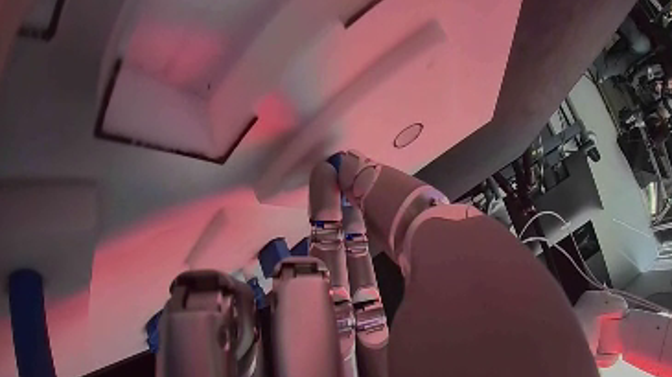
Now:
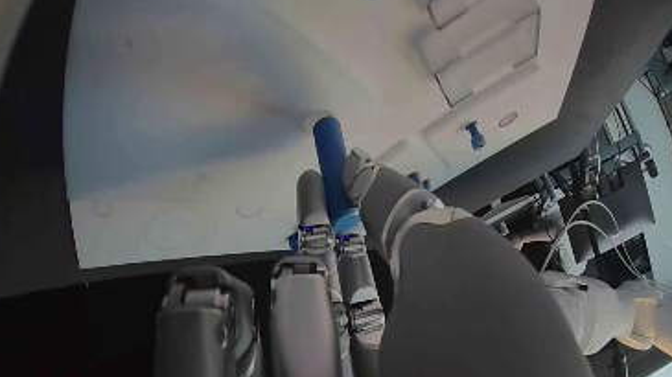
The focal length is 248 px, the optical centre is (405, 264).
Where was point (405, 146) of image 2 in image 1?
[234, 216]
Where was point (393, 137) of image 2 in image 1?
[200, 213]
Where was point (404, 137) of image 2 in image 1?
[221, 207]
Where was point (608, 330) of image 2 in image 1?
hidden
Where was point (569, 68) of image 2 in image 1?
[508, 41]
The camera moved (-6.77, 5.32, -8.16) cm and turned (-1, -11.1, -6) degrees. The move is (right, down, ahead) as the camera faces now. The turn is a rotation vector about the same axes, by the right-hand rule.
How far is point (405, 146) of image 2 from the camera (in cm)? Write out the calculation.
Same point in image 1: (234, 216)
Lens distortion: too large to triangulate
Estimated depth: about 21.4 cm
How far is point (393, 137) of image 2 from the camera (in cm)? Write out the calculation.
Same point in image 1: (200, 213)
Lens distortion: too large to triangulate
Estimated depth: about 19.5 cm
